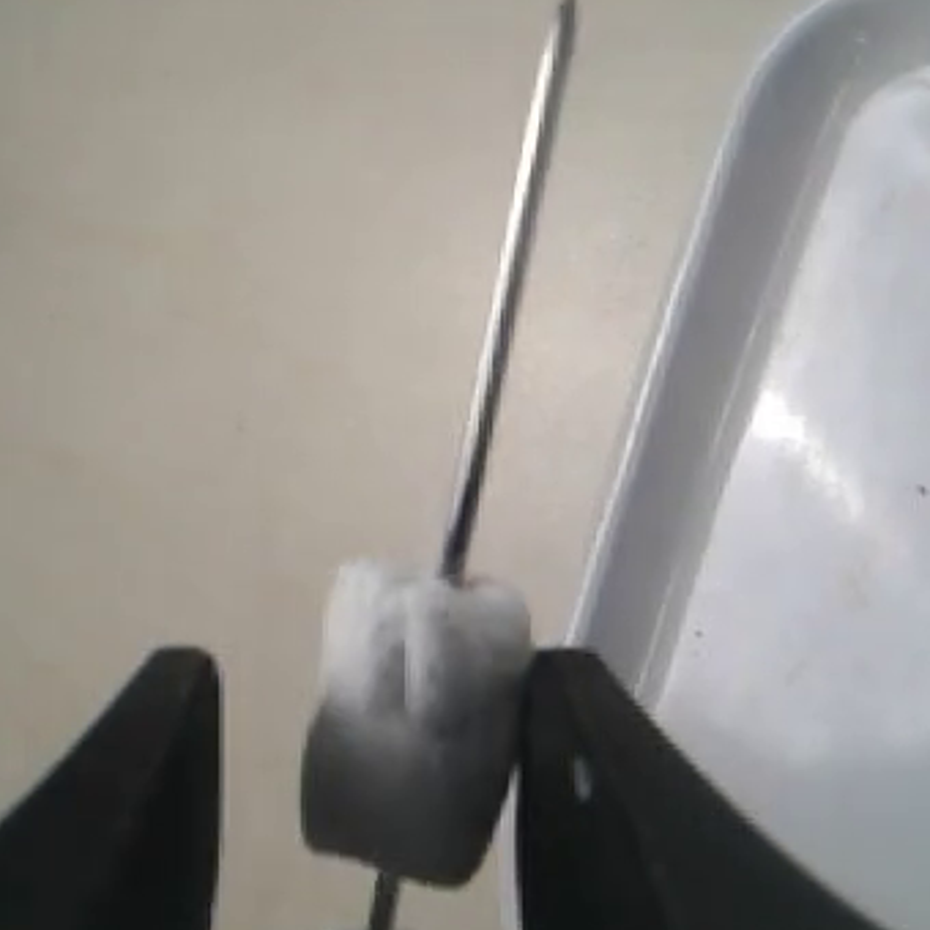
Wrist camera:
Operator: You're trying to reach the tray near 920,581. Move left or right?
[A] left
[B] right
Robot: B
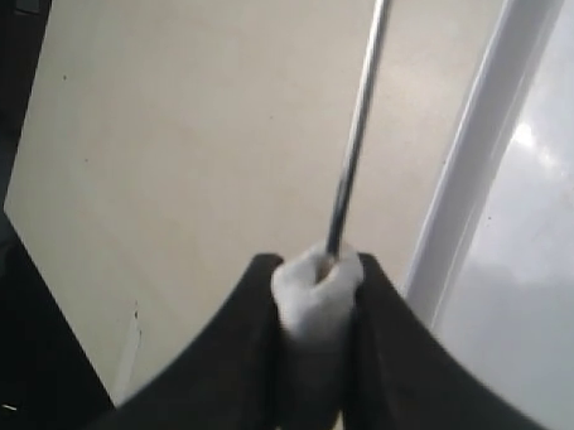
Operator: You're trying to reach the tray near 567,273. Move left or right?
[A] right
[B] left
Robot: A
